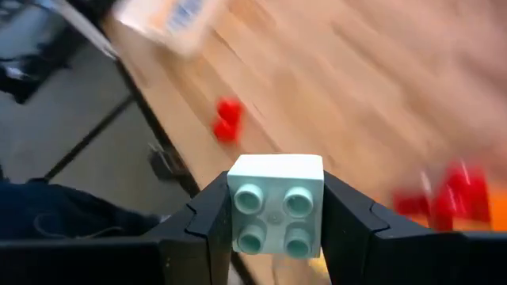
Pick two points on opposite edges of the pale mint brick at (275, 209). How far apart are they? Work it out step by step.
True size ~ 3.6 cm
Edge pixels: (275, 154), (275, 253)
Size in pixels = 253 - 154 = 99 px
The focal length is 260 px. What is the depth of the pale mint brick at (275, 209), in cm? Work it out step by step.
Depth = focal length * true size / size in pixels = 260 * 3.6 / 99 = 9.5 cm
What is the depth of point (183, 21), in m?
0.460
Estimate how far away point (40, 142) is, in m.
1.861
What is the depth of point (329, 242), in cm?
8.3
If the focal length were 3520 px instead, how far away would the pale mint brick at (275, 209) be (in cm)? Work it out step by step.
Depth = focal length * true size / size in pixels = 3520 * 3.6 / 99 = 128.0 cm
